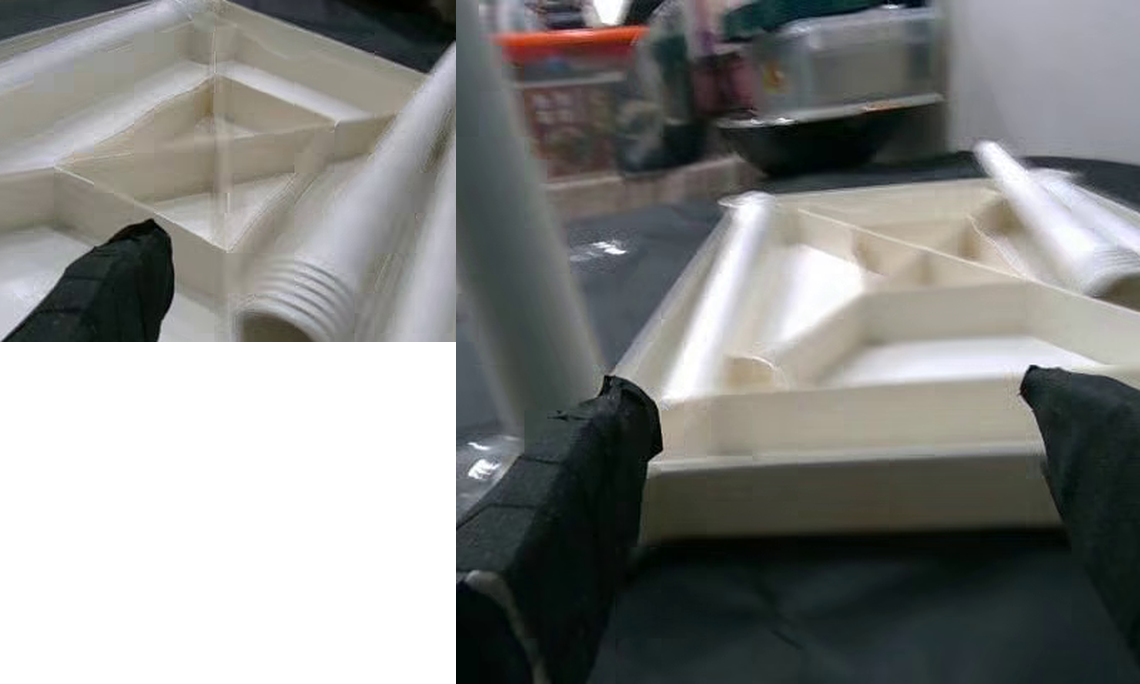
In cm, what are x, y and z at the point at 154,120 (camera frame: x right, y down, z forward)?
(-4.0, -2.8, 28.9)

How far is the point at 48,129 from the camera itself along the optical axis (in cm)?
28.0

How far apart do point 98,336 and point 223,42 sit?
0.348 m

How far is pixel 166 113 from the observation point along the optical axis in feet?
0.975

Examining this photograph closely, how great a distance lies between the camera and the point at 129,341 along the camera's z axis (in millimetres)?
83

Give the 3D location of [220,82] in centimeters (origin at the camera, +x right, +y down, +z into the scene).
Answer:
(-0.4, -5.9, 34.1)

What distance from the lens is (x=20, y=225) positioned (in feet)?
0.729

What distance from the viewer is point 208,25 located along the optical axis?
0.392m

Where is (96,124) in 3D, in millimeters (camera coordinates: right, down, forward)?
(-71, -25, 290)

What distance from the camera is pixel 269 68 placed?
1.301ft

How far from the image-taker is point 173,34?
0.368m

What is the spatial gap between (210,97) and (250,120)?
30 millimetres

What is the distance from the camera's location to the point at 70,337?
0.067 m

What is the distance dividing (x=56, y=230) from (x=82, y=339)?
16.4 cm

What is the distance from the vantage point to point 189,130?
312 mm
